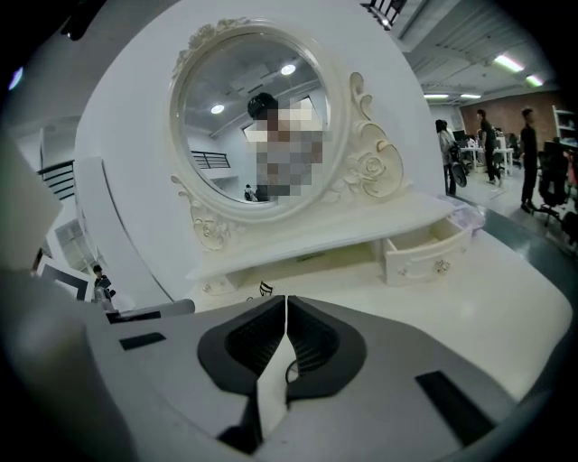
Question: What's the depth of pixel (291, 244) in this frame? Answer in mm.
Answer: 316 millimetres

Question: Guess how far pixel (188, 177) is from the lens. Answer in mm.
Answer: 363 millimetres

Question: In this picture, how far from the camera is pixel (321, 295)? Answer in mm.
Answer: 255 millimetres

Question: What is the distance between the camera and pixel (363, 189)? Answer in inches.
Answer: 12 inches

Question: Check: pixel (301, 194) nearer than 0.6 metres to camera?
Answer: yes

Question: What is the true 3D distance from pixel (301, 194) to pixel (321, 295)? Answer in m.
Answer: 0.23 metres

